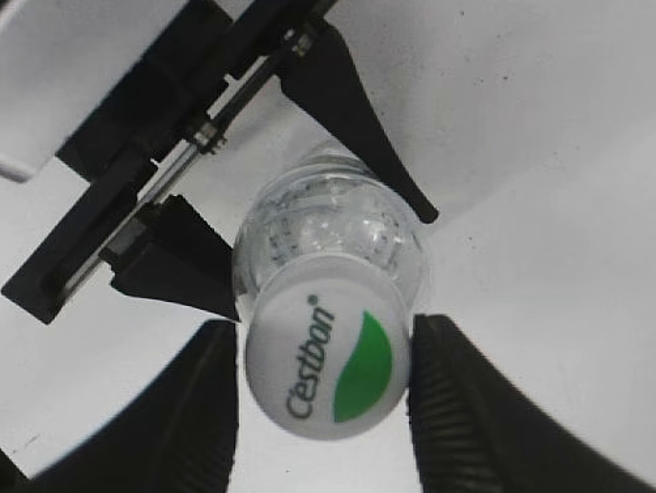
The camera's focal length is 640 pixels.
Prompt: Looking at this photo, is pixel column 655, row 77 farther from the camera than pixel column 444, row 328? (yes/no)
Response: Yes

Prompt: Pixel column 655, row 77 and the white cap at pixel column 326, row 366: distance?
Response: 22.5 cm

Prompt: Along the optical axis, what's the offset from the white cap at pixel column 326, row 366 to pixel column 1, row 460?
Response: 20.8 cm

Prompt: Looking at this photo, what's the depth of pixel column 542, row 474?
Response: 7.2 cm

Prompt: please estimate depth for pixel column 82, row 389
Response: 31.0 cm

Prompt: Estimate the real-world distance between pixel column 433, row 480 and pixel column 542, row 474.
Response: 3.5 cm

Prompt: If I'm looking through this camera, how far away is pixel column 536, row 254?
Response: 28.4 cm

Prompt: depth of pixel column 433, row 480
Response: 10.4 cm

